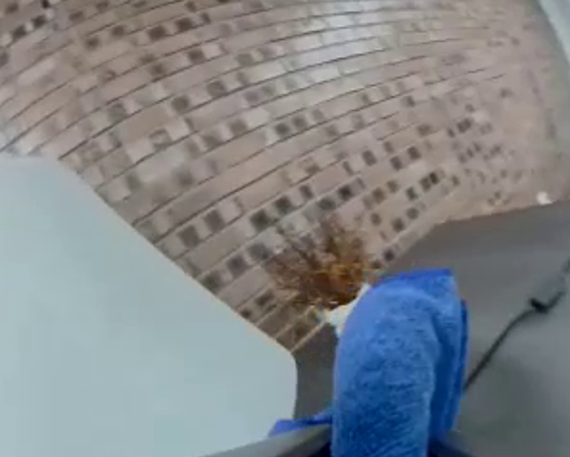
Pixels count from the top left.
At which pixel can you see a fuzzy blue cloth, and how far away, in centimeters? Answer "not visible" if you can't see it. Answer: x=400, y=356, 9 centimetres
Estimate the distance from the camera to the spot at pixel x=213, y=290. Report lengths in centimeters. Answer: roughly 73 centimetres
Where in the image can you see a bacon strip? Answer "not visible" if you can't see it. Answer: not visible
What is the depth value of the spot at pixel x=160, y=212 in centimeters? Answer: roughly 72 centimetres
